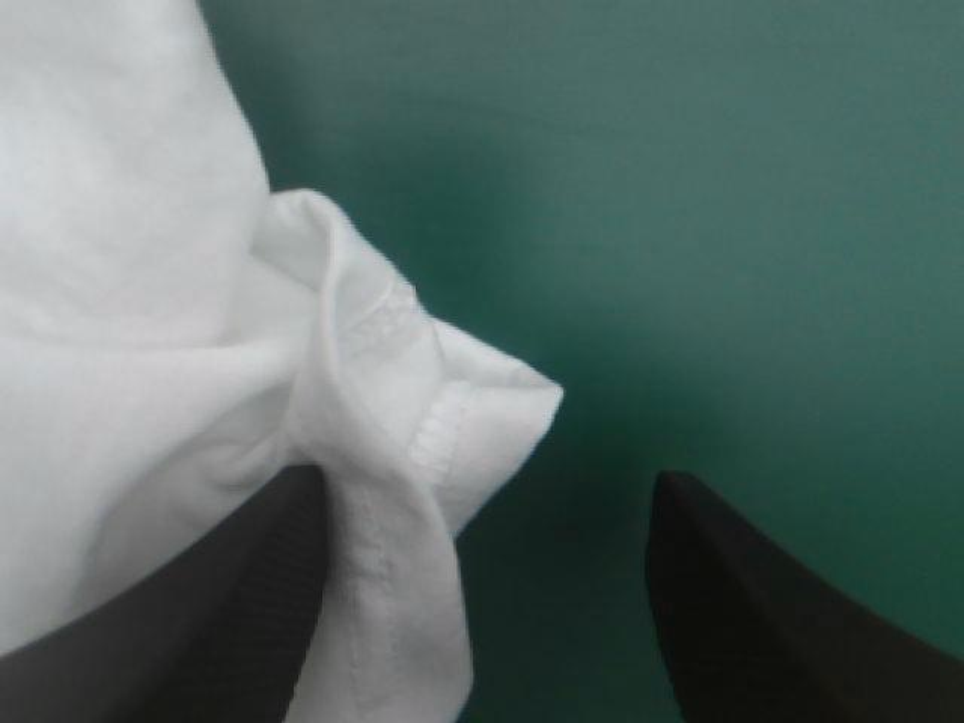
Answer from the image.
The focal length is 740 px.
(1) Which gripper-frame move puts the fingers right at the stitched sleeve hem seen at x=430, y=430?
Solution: 0.4 in left, 0.7 in up, 0.0 in forward
